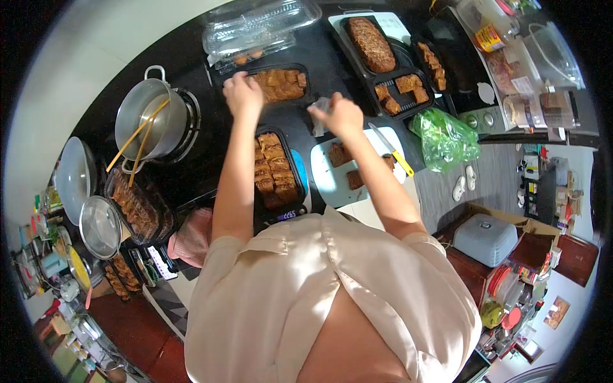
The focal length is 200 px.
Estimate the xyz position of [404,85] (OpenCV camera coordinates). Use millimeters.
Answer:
(275, -309, 437)

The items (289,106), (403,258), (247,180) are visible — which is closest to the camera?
(403,258)

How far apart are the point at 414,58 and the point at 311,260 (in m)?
0.656

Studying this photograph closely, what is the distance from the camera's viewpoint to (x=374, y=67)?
0.416 meters

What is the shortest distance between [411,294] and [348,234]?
0.428ft

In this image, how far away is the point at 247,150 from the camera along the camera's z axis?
1.180 feet

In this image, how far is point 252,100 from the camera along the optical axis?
0.355 meters

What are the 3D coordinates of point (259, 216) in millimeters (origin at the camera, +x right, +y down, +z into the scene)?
(-131, 58, 548)

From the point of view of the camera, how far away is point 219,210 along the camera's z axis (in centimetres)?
34.3

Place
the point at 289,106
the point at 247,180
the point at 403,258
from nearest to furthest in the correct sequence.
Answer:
the point at 403,258
the point at 247,180
the point at 289,106

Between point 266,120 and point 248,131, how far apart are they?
151 millimetres

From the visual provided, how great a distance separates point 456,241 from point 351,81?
54.29 inches

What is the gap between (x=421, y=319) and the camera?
0.151m

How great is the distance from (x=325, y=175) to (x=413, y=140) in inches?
12.87

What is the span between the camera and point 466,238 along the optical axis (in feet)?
3.440

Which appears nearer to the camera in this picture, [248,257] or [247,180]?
[248,257]

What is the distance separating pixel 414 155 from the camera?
0.570 m

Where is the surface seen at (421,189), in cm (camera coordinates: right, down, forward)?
(95.3, -5.6, 142.9)

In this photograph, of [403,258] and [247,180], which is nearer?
[403,258]

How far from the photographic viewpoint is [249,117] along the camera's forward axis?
0.355 meters

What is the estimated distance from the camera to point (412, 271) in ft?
0.667

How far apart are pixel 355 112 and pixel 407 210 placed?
0.764 feet
